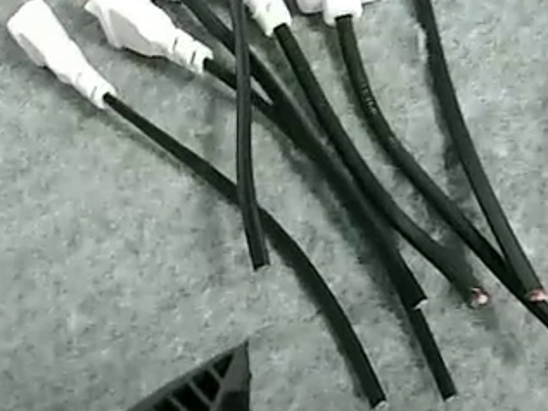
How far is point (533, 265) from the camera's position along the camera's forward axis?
0.690ft

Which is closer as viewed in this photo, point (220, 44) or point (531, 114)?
point (531, 114)

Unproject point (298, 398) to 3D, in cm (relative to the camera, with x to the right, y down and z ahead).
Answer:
(0.6, 5.1, 20.5)

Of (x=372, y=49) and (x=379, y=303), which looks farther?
(x=372, y=49)

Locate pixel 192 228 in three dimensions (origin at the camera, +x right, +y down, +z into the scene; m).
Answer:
(-0.024, 0.007, 0.231)

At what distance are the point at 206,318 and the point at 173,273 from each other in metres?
0.018

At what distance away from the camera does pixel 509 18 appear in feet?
0.796

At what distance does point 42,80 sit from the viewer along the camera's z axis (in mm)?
261

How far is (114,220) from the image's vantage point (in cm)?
23.7

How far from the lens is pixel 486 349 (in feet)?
0.668

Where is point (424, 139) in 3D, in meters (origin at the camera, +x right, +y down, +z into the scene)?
(0.044, -0.020, 0.231)

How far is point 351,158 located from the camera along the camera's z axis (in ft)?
0.750

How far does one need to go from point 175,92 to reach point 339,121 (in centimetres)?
5.5

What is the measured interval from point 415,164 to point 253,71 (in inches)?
2.23

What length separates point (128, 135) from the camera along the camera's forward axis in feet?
0.813

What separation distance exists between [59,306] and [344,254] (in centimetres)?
8.5

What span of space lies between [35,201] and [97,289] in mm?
37

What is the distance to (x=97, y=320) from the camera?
0.735 feet

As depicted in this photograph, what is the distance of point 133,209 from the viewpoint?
23.7 centimetres

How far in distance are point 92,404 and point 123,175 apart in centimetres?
7.1
